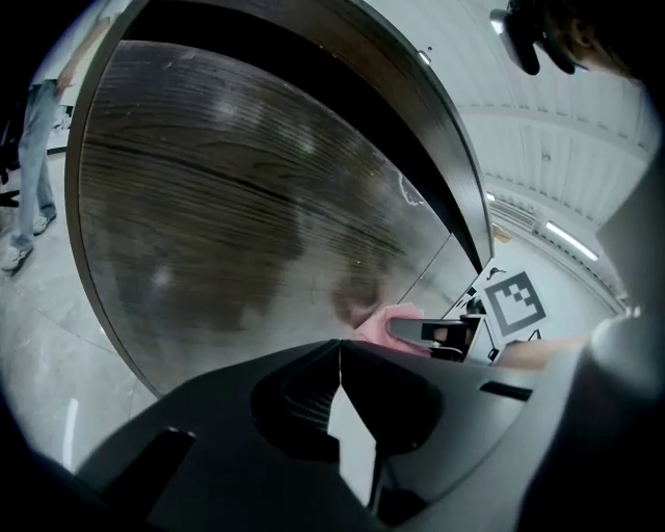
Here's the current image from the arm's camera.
What's the z-distance of the surface at column 235, row 158 from the camera?
=> Close to 67mm.
Say the depth of the surface at column 439, row 326.
=> About 152mm.
What's the z-distance of the surface at column 443, row 167 from the camera?
=> The surface at column 443, row 167 sits about 121mm away.
Determine whether the surface at column 310, row 201 is positioned farther from the camera than the surface at column 295, row 341. (Y/N)
=> N
How much distance separates the camera from the surface at column 233, row 295?
=> Approximately 114mm.
